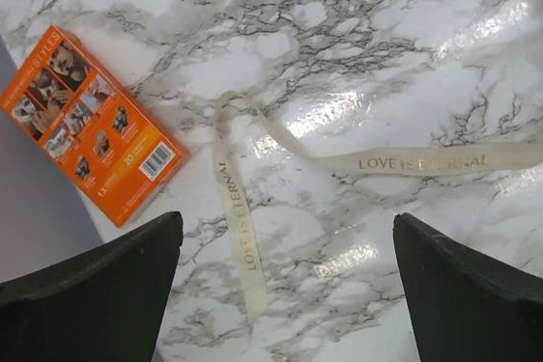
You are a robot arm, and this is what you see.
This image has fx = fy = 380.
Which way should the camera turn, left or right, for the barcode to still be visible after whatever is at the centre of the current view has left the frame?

Left

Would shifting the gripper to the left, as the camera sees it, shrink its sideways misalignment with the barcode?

Yes

